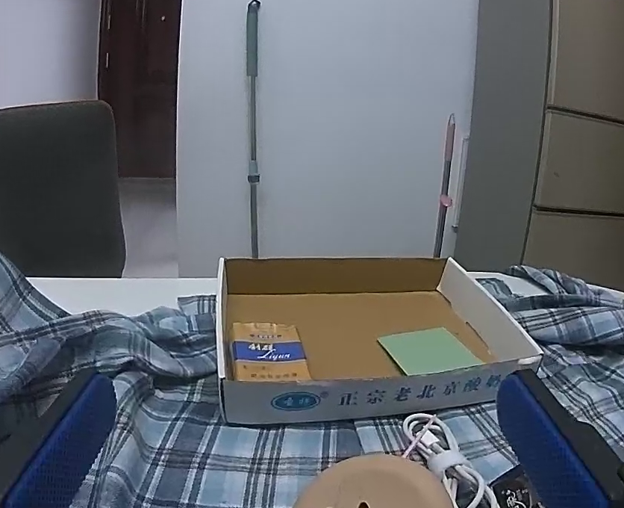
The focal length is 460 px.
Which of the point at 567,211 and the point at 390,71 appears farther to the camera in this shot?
the point at 390,71

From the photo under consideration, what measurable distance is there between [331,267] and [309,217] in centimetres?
106.4

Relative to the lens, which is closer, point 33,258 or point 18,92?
point 33,258

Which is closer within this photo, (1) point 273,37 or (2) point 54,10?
(1) point 273,37

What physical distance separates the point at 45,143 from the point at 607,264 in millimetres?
1472

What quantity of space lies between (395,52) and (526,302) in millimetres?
1130

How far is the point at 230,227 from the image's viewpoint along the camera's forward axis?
1.503m

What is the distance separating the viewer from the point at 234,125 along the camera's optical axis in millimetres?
1384

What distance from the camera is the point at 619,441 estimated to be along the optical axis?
271 millimetres

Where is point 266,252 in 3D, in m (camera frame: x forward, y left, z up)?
(1.541, 0.152, 0.006)

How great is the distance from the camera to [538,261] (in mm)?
1097

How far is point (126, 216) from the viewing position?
10.426 ft

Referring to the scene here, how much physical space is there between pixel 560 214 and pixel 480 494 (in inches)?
40.56

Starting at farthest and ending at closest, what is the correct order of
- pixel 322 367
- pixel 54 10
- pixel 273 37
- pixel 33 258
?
pixel 54 10 > pixel 273 37 > pixel 33 258 > pixel 322 367

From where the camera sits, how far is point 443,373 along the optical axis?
29.9 cm

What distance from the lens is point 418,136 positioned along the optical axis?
4.758ft

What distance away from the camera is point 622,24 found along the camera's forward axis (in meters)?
0.864

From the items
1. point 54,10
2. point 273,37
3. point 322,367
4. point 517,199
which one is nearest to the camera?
point 322,367

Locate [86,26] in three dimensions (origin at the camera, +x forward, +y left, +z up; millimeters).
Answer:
(3223, 1928, 1925)

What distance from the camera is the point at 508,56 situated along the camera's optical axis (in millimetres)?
1136

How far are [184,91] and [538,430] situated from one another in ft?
4.676

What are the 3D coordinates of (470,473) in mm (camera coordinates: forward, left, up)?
(234, -92, -128)
